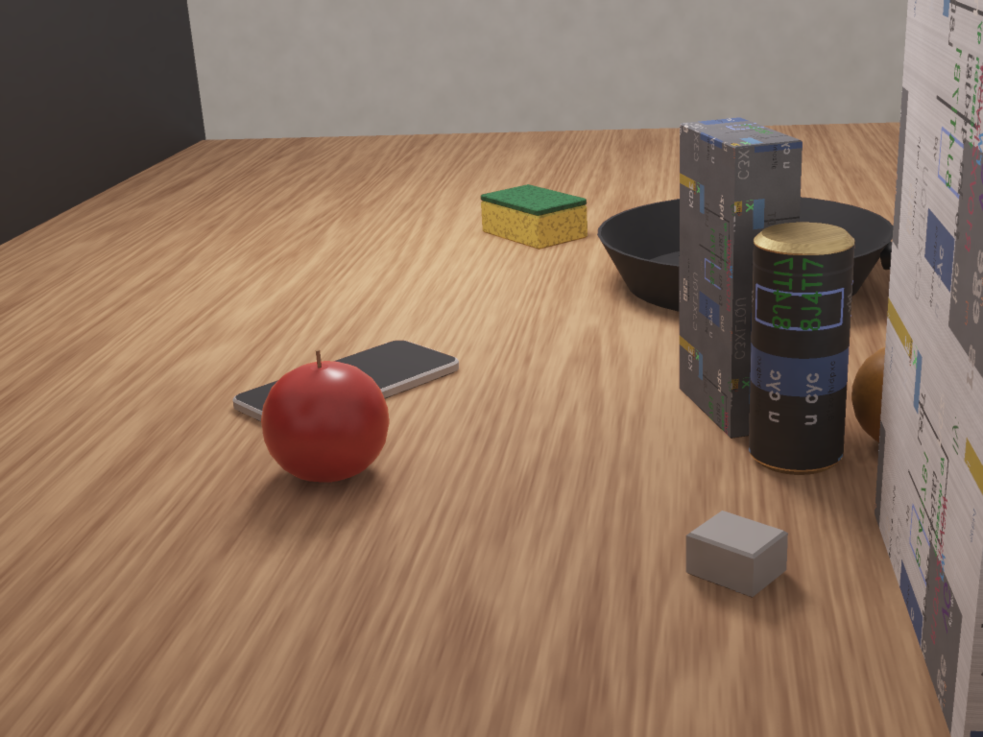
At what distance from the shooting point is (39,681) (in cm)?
54.4

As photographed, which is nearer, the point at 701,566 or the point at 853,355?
the point at 701,566

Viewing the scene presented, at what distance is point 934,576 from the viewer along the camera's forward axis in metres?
0.50

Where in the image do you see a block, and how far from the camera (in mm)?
(736, 553), 573 mm

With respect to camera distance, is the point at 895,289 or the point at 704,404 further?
the point at 704,404

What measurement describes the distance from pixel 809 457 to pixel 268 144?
122.4 centimetres

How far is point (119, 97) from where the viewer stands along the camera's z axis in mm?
1544

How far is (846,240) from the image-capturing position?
0.65m

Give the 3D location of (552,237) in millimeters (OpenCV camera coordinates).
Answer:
(57, -123, 1159)

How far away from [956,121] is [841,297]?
7.93 inches

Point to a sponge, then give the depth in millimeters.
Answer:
(534, 216), 1147 millimeters

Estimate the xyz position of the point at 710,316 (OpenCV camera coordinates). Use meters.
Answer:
(0.133, -0.032, 0.746)

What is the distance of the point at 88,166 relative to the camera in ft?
4.81

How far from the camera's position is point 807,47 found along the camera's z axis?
3102mm

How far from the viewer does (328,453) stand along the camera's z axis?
26.83 inches

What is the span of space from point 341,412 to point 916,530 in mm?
308

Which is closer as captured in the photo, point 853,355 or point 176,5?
point 853,355

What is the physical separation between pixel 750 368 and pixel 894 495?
0.16 meters

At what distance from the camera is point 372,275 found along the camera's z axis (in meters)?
1.10
